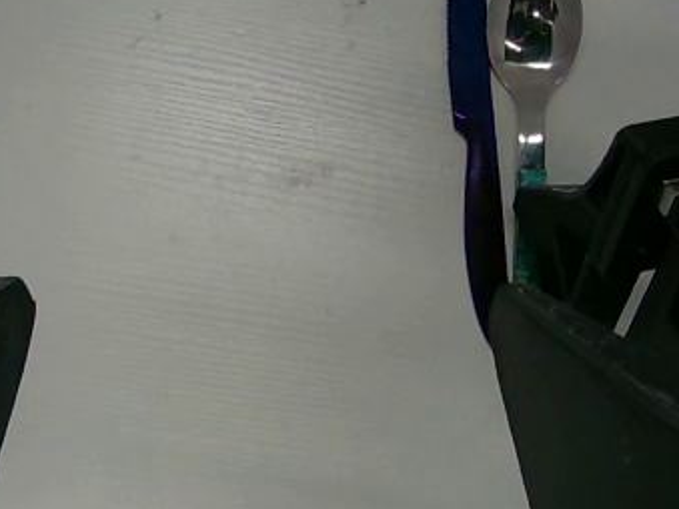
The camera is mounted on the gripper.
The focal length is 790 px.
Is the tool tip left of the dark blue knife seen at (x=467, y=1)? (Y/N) Y
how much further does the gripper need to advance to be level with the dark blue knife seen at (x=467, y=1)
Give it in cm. 22.2
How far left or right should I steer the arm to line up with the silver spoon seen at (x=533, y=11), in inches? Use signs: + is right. 4.5
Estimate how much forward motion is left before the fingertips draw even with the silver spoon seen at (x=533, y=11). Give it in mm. 206
